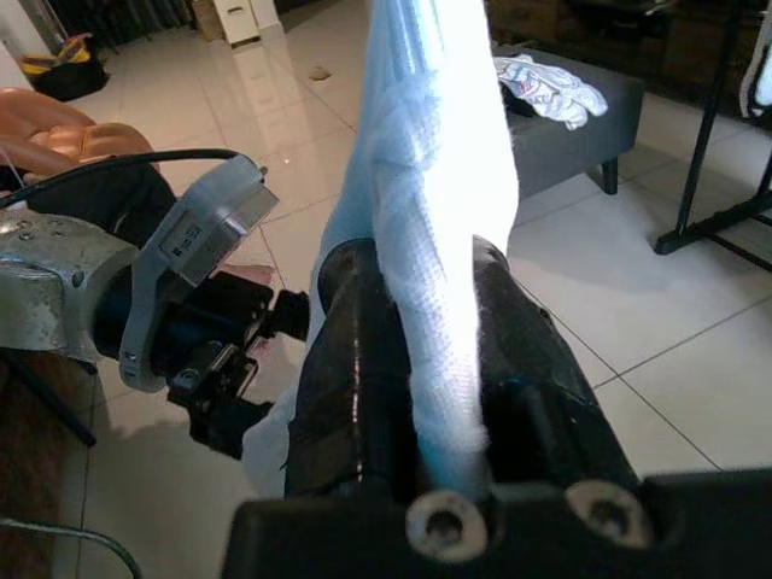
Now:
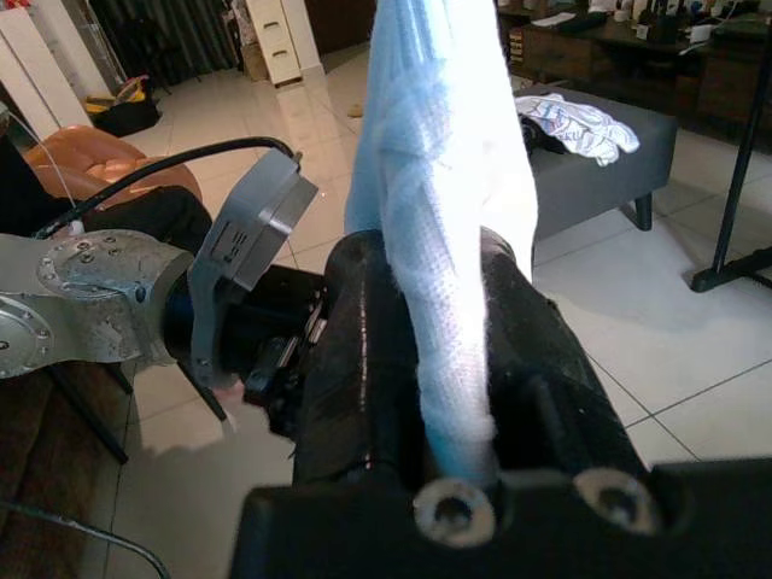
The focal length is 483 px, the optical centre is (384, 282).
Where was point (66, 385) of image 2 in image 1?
[24, 369]
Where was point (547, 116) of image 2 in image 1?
[516, 78]
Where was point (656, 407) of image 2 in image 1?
[623, 367]
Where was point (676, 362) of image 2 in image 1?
[640, 324]
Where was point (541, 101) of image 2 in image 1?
[510, 63]
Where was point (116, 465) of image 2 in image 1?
[83, 447]
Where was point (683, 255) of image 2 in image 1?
[647, 218]
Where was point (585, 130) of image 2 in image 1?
[555, 93]
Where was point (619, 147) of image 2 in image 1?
[588, 111]
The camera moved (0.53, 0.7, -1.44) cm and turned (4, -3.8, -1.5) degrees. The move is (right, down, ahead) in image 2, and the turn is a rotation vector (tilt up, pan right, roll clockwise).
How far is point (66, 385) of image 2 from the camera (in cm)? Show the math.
Match in image 1: (24, 369)
Lens distortion: small
Without the rotation = (24, 369) rotated by (-4, 3.8, 1.5) degrees = (65, 391)
Shift in y = 391 - 385 = 6 px, too small to triangulate
Depth by eye ~ 89.1 cm
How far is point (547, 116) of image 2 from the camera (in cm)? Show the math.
Match in image 1: (516, 78)
Lens distortion: small
Without the rotation = (516, 78) rotated by (-4, 3.8, 1.5) degrees = (552, 117)
Shift in x = 552 - 547 = 5 px, too small to triangulate
Depth by eye ~ 98.1 cm
